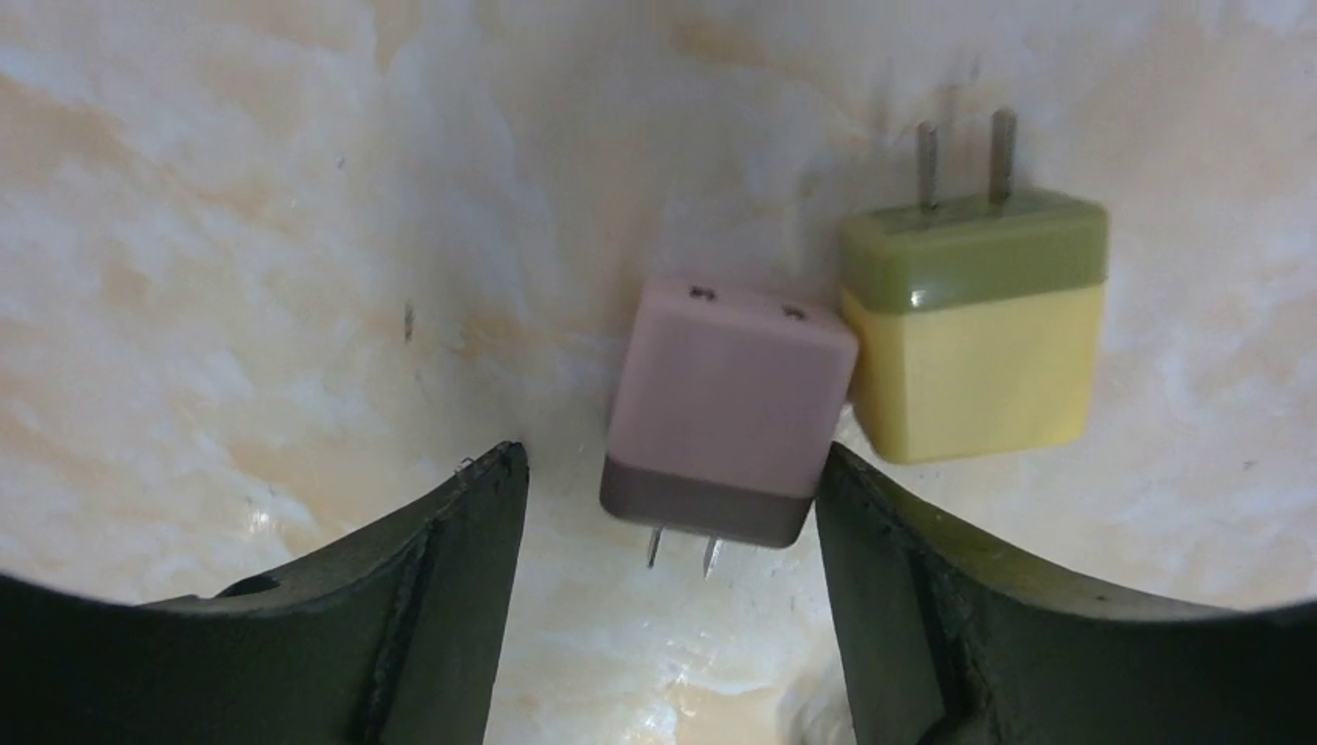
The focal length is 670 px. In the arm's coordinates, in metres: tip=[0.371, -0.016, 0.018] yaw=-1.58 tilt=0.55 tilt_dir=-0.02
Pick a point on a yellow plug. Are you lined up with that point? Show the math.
Yellow plug: pixel (976, 270)
Going straight down, the gripper lands at: (669, 459)
Offset right in the picture ~ 0.051 m
Offset up in the picture ~ 0.046 m
Picture right, in the arm's axes = (cos(yaw), sin(yaw)) = (cos(-1.58), sin(-1.58)) = (-0.009, -1.000)
Picture up, in the arm's axes = (-sin(yaw), cos(yaw)) = (1.000, -0.009)
Move = offset right * picture right + offset up * picture up = 0.051 * (-0.009, -1.000) + 0.046 * (1.000, -0.009) = (0.046, -0.051) m
Target = tip + move = (0.371, -0.016) + (0.046, -0.051) = (0.417, -0.067) m
Distance to move = sqrt(0.046**2 + (-0.051)**2) = 0.069 m
Lined up (within 0.02 m)? 0.069 >= 0.02, so no
